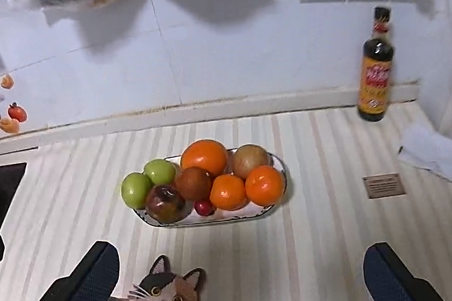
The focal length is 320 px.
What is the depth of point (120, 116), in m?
0.708
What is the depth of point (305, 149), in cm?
62.4
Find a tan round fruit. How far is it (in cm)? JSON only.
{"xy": [249, 156], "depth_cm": 53.7}
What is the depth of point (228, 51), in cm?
61.0
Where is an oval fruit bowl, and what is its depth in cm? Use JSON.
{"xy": [249, 211], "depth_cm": 52.1}
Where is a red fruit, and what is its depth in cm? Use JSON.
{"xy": [203, 207], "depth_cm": 52.1}
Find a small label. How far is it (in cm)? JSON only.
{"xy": [378, 186], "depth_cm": 54.0}
